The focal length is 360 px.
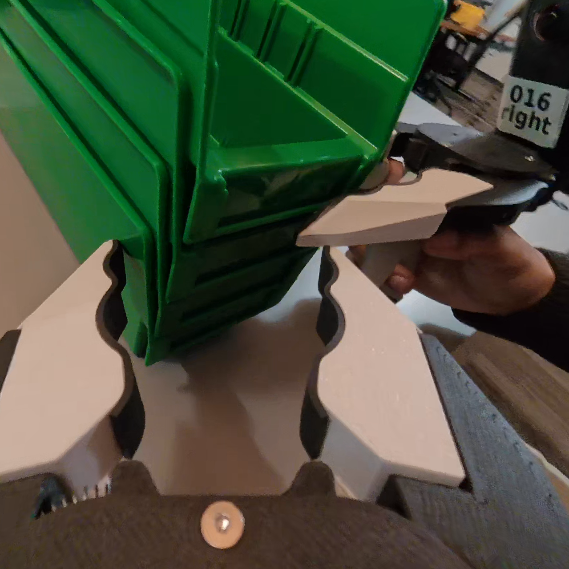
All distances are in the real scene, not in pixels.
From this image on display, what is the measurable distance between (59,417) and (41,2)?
0.528ft

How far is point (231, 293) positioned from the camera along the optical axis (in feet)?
0.541

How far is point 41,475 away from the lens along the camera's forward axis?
54 mm

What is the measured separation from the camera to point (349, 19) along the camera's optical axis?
154 millimetres

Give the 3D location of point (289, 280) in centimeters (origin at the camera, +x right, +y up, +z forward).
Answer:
(0.0, 0.3, 19.2)

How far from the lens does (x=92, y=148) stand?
0.430 feet

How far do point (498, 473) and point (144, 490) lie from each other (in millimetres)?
59

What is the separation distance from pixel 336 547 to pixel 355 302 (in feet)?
0.209

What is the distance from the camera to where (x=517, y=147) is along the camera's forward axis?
0.227 m

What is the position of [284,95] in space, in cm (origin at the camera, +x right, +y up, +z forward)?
(-0.2, 9.3, 17.7)

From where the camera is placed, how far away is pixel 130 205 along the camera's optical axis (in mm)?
121

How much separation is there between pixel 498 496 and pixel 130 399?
6.6cm

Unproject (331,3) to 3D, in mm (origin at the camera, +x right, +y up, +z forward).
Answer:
(18, 120, 157)

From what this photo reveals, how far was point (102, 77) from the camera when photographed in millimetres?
112

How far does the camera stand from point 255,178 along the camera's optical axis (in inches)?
4.37

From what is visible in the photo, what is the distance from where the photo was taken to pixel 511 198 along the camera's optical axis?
0.178 metres

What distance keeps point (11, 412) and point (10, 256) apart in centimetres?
18.1
